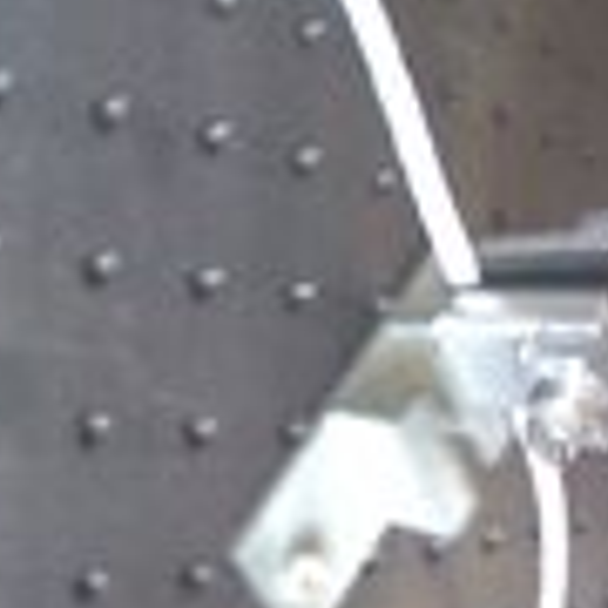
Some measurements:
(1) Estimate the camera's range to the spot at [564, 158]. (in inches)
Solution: about 9.4in
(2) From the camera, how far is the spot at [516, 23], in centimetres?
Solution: about 22.5cm
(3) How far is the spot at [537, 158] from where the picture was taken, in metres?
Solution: about 0.229m
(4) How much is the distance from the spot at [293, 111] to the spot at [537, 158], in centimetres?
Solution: about 9.8cm
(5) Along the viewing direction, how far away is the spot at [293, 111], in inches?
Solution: about 6.8in
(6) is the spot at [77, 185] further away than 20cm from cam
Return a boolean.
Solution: false
